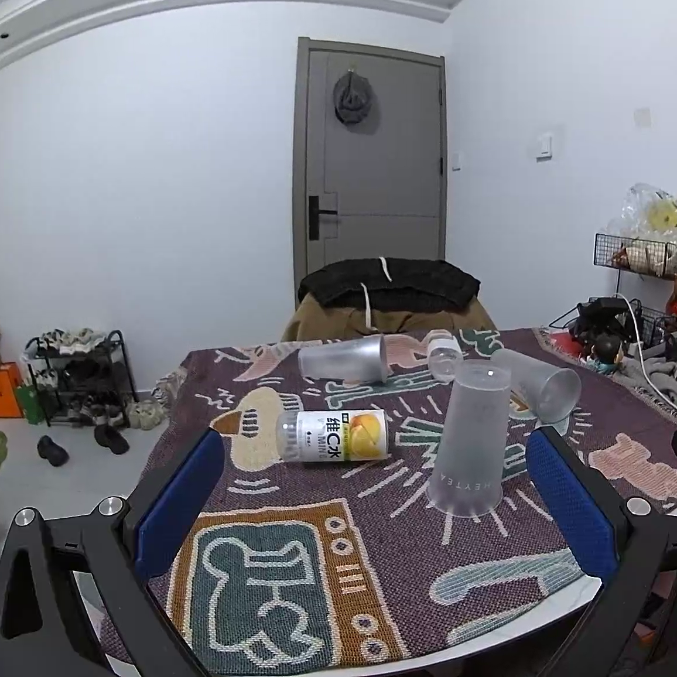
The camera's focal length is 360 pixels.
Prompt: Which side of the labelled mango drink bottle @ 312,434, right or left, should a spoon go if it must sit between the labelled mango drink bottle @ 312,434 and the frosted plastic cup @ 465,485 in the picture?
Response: right

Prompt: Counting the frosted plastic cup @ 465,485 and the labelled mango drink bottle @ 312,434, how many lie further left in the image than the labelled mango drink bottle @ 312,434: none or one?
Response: none

